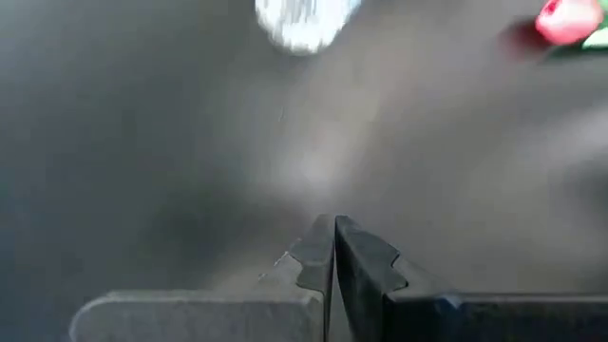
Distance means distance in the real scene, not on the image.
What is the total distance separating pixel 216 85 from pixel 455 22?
0.650 ft

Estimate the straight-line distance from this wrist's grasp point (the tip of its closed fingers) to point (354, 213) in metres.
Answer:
0.116

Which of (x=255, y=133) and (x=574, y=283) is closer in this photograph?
(x=255, y=133)

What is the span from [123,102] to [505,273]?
1.033ft

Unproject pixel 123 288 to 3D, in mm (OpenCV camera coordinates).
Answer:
(-110, 69, 183)

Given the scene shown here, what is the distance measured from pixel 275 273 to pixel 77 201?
17.1 centimetres

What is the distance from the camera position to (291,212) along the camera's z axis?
8.29 inches

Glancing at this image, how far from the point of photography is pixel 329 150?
21.8 cm

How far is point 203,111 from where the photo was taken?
19.7cm

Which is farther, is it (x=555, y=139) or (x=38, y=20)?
(x=555, y=139)

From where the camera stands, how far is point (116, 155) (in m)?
0.184

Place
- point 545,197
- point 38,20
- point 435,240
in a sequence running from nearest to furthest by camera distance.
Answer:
point 38,20
point 435,240
point 545,197

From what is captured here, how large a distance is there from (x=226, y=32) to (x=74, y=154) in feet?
0.390

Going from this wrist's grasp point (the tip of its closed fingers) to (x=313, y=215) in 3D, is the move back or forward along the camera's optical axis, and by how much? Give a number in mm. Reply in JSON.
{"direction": "forward", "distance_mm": 105}

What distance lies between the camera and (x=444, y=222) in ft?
0.793

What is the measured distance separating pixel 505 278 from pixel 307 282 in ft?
0.875

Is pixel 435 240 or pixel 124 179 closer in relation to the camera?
pixel 124 179

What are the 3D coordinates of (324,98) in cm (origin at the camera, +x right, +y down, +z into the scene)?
(1.3, -5.3, 21.8)

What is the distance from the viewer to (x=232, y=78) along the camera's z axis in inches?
7.95

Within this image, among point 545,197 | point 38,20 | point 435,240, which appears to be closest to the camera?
point 38,20

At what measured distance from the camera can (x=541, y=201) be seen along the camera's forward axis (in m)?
0.269

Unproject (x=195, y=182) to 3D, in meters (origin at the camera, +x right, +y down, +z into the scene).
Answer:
(-0.071, 0.006, 0.195)

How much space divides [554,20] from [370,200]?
0.704 ft

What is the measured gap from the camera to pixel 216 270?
0.647ft

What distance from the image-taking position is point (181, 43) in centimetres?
19.5

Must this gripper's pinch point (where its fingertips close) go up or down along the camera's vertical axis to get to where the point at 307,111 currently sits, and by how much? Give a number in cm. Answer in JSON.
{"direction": "up", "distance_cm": 6.2}

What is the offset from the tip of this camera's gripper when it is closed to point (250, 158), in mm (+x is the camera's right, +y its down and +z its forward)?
(-47, -29, 95)
